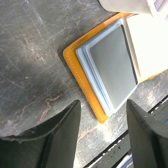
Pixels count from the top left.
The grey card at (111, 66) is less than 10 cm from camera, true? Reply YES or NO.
NO
